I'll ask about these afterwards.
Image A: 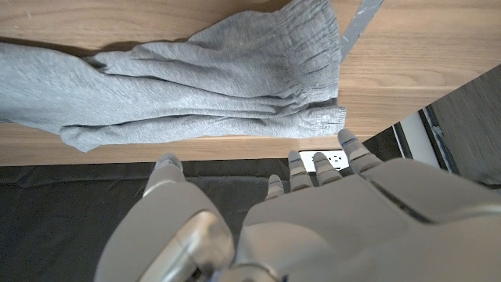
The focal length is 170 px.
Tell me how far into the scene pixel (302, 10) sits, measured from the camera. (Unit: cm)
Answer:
~13.1 cm
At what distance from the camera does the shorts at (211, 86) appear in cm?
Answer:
~20.4 cm
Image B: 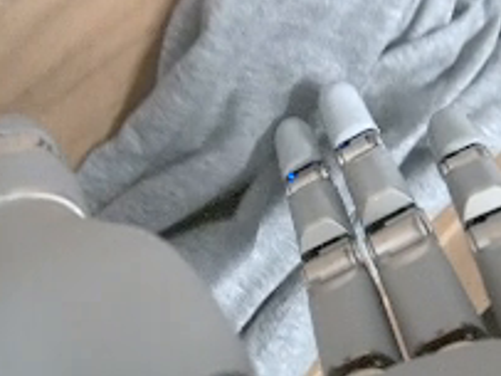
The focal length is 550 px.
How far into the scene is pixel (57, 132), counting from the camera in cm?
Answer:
~18.2 cm
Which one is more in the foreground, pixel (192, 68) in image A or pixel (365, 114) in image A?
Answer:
Pixel (192, 68) in image A
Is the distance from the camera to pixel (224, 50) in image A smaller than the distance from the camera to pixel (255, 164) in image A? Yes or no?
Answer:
Yes
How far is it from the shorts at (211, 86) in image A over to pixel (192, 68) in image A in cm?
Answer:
~2.7 cm
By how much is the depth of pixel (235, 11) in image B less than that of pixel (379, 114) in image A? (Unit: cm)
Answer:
16.1 cm
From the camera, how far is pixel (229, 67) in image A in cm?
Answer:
~18.3 cm
